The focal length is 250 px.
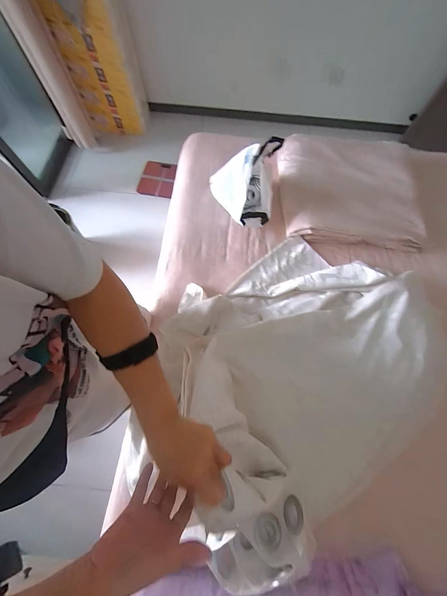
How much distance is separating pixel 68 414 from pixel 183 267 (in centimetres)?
62.9

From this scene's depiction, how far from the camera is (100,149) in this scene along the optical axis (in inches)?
61.29

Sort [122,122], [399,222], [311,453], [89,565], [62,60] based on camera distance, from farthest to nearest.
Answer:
[122,122] > [62,60] > [399,222] > [311,453] > [89,565]

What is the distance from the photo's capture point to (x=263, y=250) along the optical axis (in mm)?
992

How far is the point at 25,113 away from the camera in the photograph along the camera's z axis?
4.664 ft

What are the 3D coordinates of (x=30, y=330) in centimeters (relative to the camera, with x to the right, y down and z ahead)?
(-18.2, 3.0, 23.2)

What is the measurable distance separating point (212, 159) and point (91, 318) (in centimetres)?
98.0

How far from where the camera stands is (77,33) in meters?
1.153

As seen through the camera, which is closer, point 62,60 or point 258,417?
point 258,417

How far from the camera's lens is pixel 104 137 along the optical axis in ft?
5.159

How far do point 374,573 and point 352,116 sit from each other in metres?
2.051

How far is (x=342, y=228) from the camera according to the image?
88.9 centimetres

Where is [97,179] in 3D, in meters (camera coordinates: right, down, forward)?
(-0.811, -0.765, 1.582)

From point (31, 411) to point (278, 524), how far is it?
654mm

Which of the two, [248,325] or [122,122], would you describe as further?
[122,122]

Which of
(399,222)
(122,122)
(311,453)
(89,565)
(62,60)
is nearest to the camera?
(89,565)

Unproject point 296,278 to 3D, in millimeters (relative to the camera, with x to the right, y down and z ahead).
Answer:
(257, -68, 865)

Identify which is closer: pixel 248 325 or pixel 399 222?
pixel 248 325

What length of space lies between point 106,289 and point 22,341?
0.091m

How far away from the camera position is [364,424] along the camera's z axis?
70.2 cm

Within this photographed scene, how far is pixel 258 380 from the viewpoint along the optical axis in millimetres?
738

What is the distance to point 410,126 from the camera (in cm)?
157.0

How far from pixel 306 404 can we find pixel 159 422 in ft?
1.871
